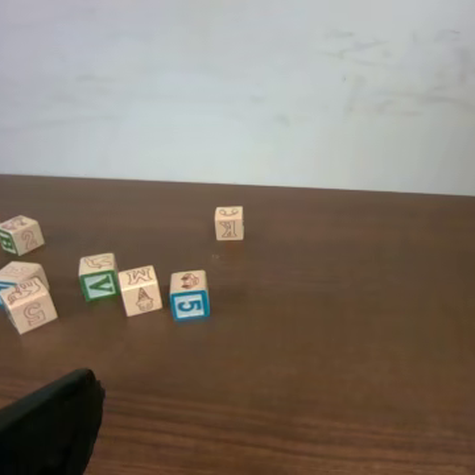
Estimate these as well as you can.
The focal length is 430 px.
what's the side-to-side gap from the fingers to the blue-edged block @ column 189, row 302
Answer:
9.9 centimetres to the left.
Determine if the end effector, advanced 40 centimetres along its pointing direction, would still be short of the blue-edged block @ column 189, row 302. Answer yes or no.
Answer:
No.
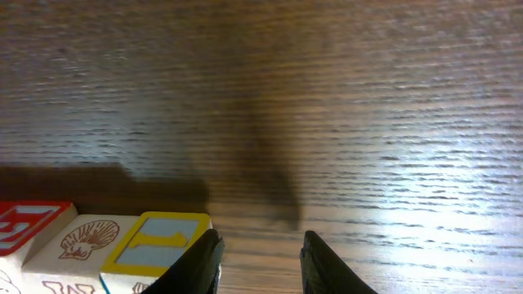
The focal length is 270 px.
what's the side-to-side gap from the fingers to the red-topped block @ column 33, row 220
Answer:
8.9 centimetres to the left.
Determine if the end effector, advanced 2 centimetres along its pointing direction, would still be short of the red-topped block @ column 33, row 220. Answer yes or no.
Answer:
No.
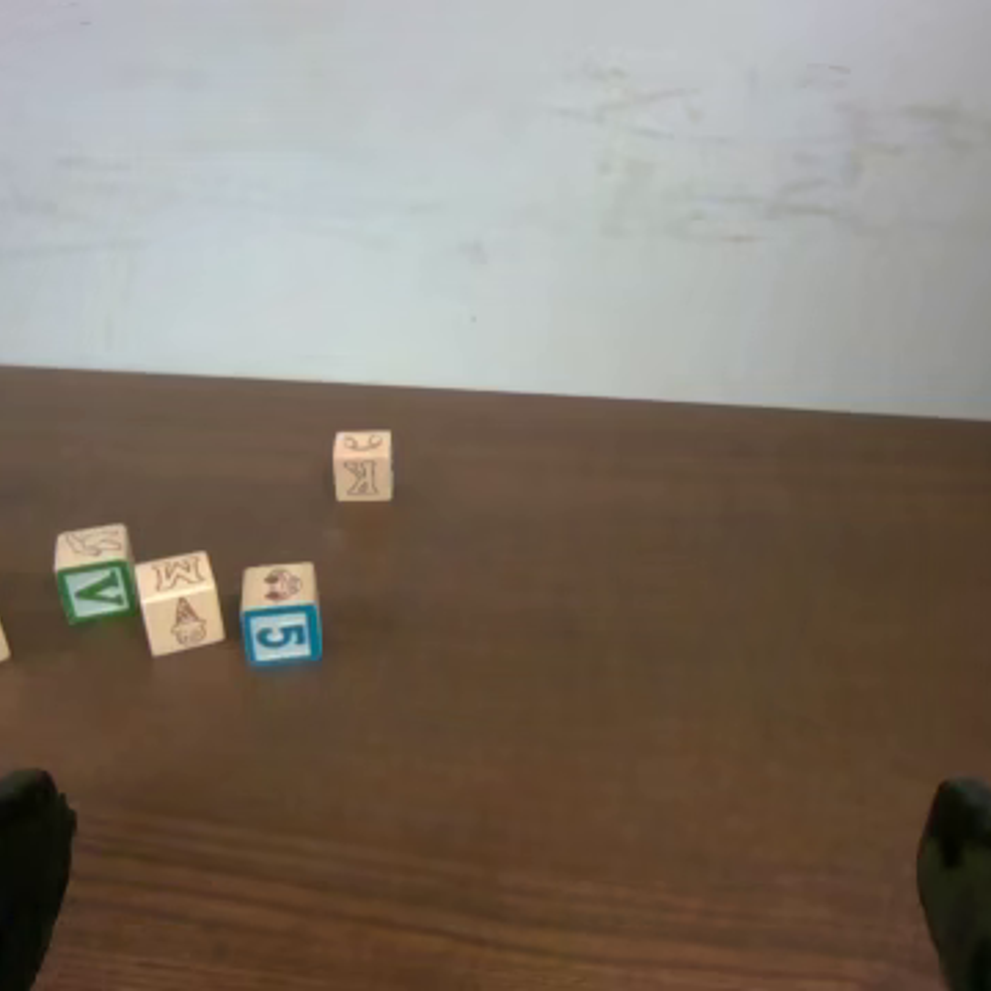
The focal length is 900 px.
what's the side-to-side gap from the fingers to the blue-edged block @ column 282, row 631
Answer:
8.7 centimetres to the left.
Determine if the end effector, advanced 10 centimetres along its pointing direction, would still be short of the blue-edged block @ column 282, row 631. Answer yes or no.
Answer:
Yes.
